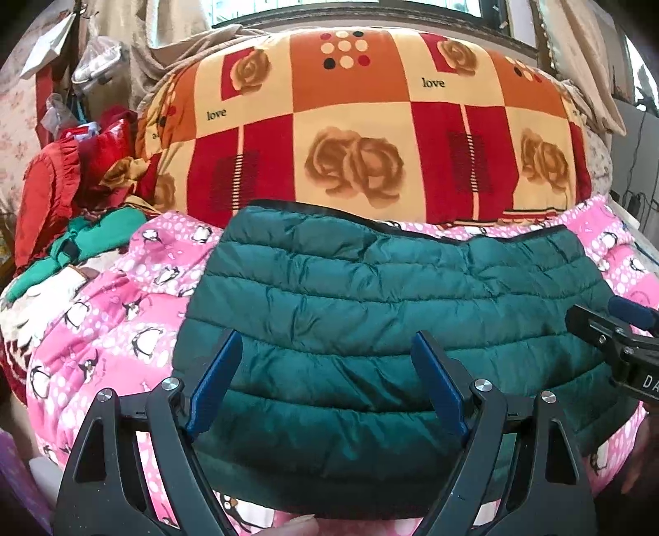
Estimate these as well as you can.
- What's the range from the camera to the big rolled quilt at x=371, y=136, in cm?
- 48.5 centimetres
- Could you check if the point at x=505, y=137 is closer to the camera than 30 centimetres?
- No
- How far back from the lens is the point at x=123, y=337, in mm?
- 274 millimetres
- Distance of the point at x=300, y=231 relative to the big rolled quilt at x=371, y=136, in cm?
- 40.7 centimetres
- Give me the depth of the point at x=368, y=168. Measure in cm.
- 49.7 centimetres
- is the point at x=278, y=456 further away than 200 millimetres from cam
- No
